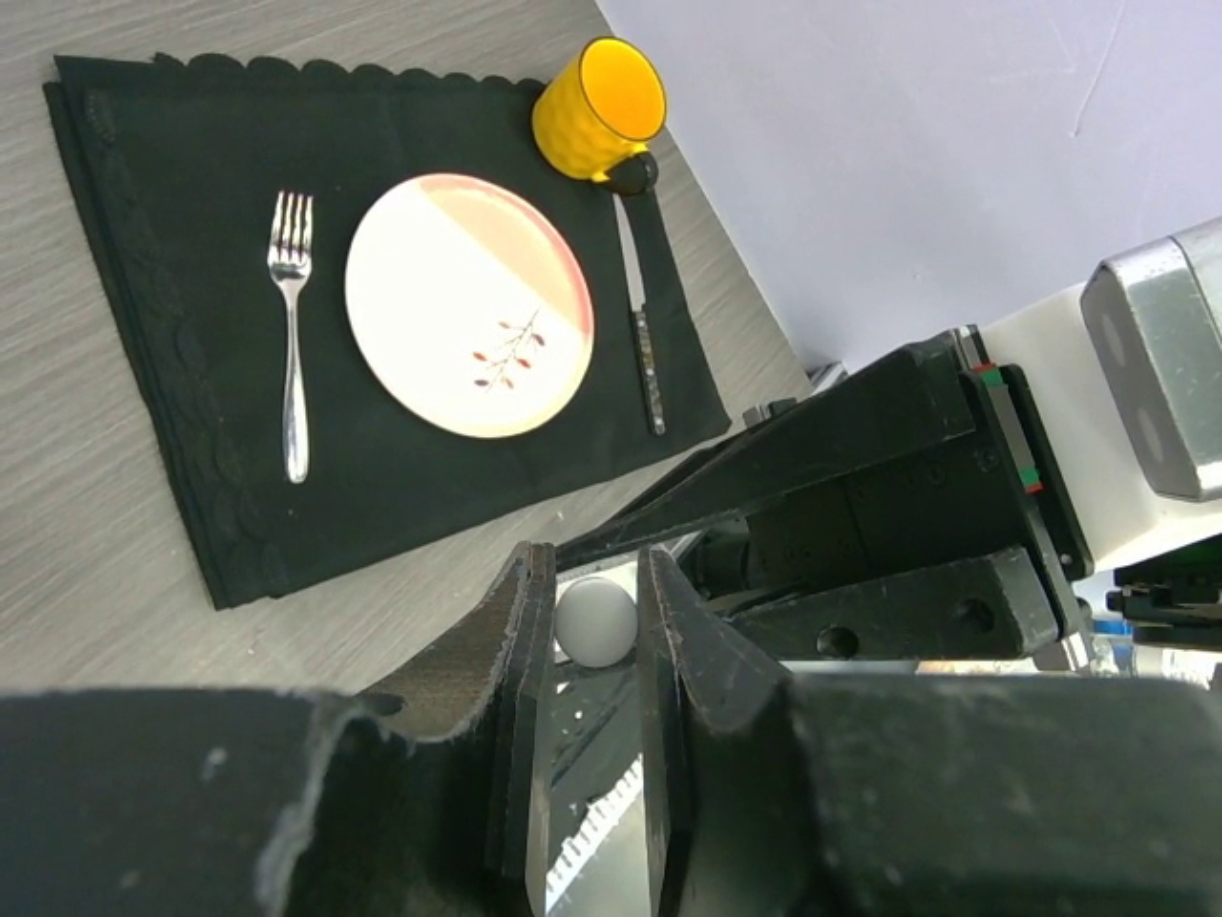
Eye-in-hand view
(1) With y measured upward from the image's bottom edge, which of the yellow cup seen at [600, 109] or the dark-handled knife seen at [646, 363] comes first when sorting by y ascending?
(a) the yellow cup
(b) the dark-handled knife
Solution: b
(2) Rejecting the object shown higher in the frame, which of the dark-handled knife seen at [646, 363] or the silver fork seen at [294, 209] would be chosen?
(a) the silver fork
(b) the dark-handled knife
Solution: b
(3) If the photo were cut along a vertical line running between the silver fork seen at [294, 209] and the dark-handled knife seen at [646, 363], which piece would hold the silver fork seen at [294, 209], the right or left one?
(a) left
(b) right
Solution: a
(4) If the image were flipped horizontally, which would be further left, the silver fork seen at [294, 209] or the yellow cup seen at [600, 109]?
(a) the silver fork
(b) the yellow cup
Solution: b
